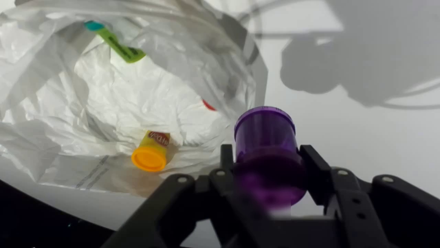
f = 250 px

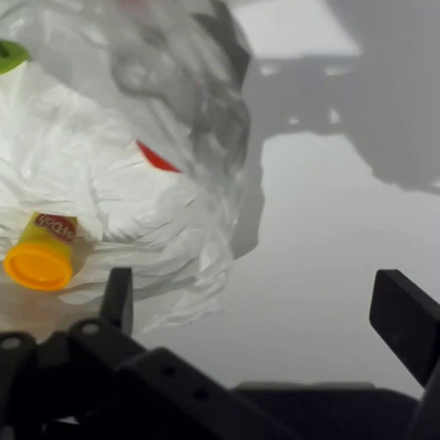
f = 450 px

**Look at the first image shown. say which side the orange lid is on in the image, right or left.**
left

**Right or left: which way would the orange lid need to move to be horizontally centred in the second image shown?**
right

